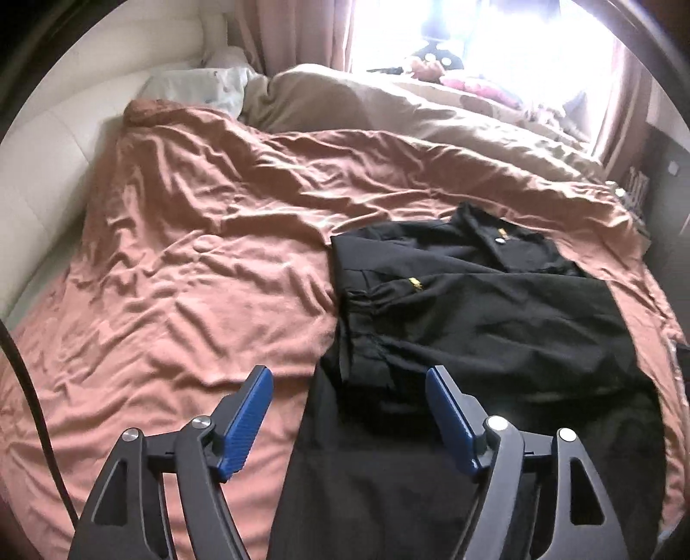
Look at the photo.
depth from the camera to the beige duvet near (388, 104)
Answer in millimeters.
671 millimeters
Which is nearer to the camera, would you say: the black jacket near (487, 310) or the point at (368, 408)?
the point at (368, 408)
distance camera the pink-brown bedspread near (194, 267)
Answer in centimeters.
34.8 centimeters
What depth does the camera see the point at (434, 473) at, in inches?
7.0 inches
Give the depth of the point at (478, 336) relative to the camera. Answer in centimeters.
26.2 centimeters
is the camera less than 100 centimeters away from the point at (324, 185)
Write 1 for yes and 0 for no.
1
